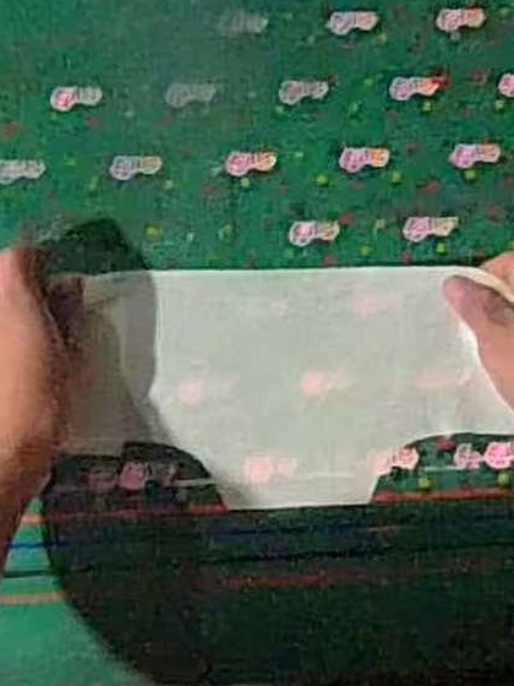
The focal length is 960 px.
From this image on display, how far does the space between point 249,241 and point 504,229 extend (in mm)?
172

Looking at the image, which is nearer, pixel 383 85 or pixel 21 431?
pixel 21 431

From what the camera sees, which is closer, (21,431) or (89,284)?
(21,431)

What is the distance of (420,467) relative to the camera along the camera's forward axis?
0.605 metres

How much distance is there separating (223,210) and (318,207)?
63 mm

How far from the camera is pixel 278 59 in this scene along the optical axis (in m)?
0.656

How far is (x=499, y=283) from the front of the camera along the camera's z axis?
59.6 cm

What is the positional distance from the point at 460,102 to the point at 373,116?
62 mm

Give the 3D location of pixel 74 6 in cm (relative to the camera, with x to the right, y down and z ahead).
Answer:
(-12.6, -23.1, 65.8)

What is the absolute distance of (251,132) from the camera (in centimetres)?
64.6

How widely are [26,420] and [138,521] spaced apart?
0.358 ft

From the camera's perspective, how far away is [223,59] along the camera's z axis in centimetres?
65.5

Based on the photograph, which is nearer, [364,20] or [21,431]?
[21,431]

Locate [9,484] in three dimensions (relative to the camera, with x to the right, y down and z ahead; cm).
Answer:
(-13.0, 7.4, 50.4)

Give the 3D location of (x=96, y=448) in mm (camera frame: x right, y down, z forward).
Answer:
(-99, 65, 592)

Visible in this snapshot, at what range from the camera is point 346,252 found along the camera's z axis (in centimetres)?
63.0

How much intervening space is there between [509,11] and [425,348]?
0.253 metres

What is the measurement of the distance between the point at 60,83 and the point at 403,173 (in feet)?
0.784

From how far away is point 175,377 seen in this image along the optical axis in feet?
1.985

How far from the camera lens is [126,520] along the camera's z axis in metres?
0.590

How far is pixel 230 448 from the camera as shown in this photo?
1.961 ft
